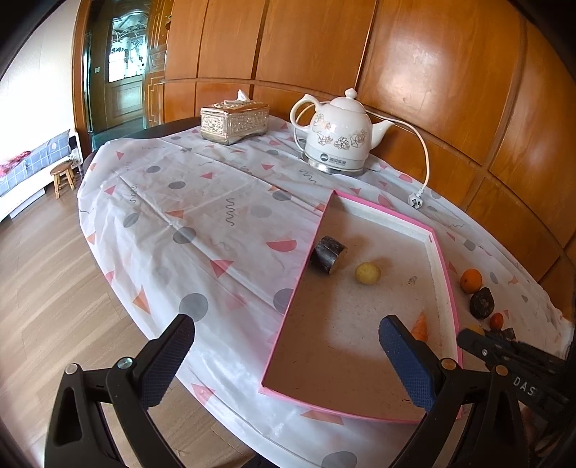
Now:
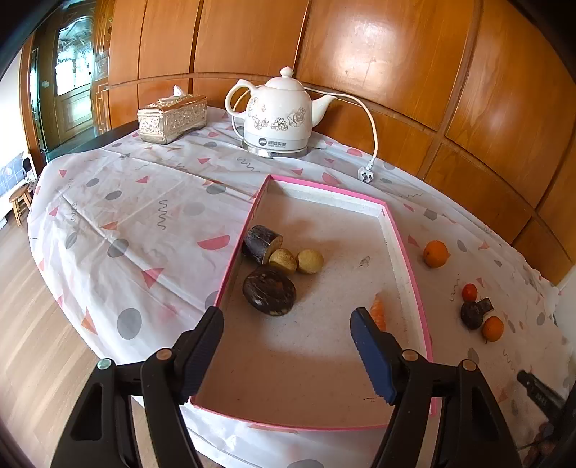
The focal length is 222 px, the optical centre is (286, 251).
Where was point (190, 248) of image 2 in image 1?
[259, 246]
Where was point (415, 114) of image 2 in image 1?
[463, 147]
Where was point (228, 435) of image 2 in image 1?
[276, 423]
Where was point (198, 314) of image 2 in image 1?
[267, 308]
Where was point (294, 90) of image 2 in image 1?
[357, 112]
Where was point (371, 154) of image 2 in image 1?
[421, 182]
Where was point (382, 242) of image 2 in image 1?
[427, 265]
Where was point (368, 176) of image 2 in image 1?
[417, 203]
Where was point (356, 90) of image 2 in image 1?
[412, 118]
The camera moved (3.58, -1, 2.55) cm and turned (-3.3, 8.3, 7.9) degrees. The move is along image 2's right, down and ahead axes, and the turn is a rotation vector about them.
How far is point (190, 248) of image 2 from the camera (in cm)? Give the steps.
Match in image 1: (259, 246)
Lens distortion: too large to triangulate
Estimated depth ≈ 23.3 cm
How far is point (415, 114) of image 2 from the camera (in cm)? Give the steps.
Match in image 1: (463, 147)
Lens distortion: too large to triangulate
Estimated depth ≈ 37.8 cm
